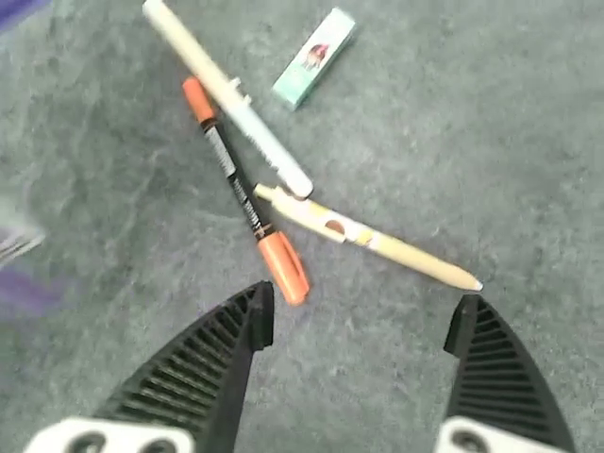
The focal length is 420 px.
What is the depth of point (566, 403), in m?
0.25
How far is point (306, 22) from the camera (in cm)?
26.5
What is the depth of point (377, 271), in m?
0.25
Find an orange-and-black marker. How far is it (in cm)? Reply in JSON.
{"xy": [279, 255], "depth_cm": 24.1}
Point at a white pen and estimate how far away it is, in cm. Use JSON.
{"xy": [164, 21], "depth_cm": 24.9}
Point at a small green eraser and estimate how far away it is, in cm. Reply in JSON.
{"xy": [326, 42], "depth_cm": 25.6}
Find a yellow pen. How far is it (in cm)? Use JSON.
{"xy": [315, 217], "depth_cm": 24.6}
